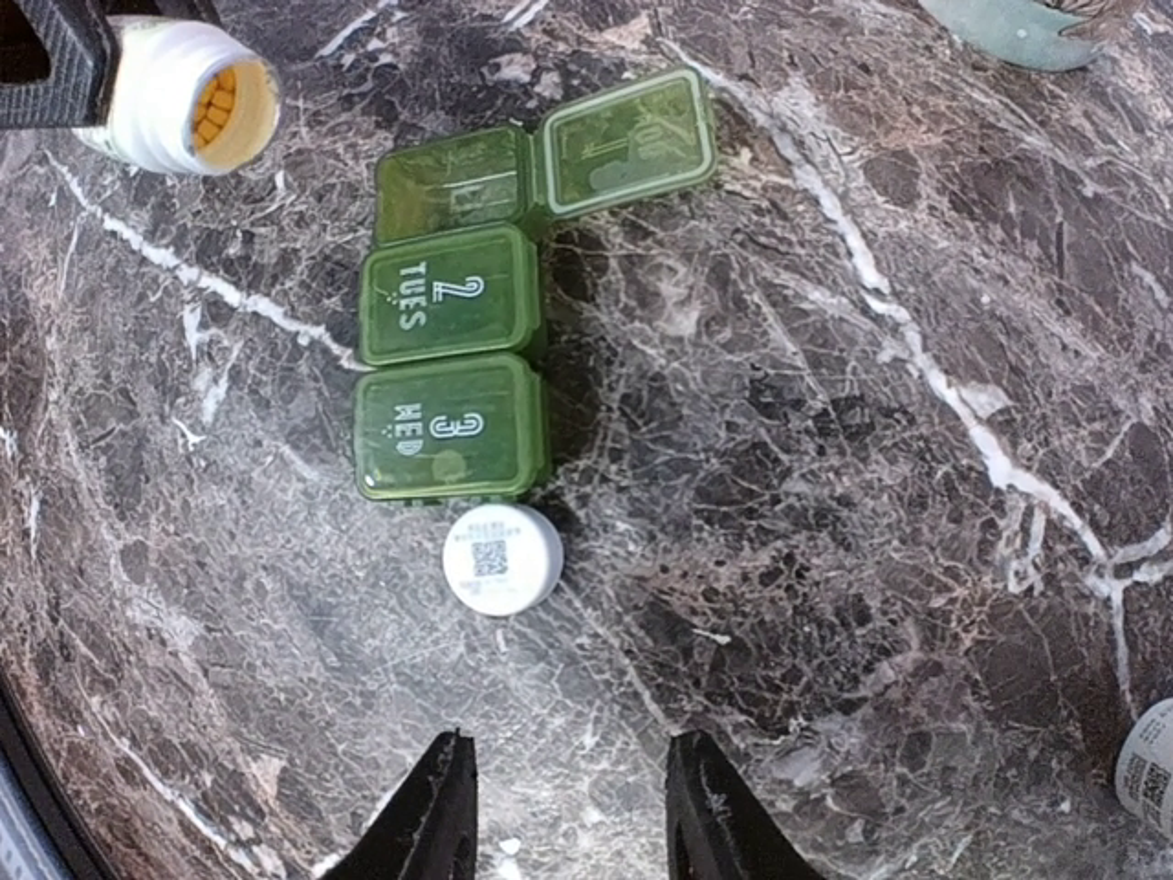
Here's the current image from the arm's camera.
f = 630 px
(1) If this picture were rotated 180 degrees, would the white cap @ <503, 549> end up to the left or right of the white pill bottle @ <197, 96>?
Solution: Left
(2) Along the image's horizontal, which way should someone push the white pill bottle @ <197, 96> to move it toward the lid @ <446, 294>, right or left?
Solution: Right
